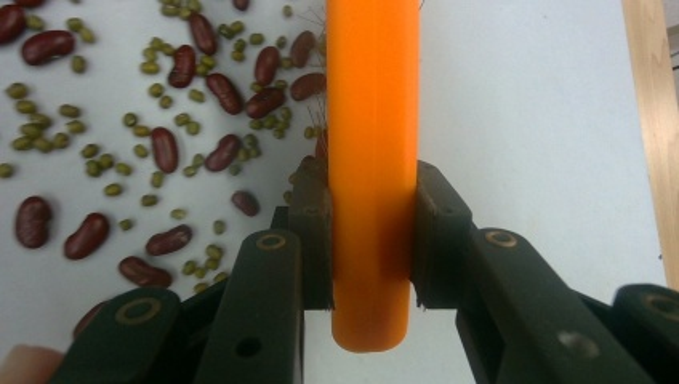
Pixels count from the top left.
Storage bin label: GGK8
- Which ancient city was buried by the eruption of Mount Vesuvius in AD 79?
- Pompeii
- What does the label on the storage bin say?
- GGK8
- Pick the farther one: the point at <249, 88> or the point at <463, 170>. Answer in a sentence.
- As for the point at <249, 88> and the point at <463, 170>, the farther away is the point at <463, 170>.
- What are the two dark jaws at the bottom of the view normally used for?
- They are used to grip and hold objects.
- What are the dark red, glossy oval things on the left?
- They look like red kidney beans.
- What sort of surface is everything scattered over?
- Things are scattered over a plain white surface.
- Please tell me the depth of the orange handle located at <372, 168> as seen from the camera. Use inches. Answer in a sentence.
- The camera is separated from the orange handle located at <372, 168> by 2.8 inches.
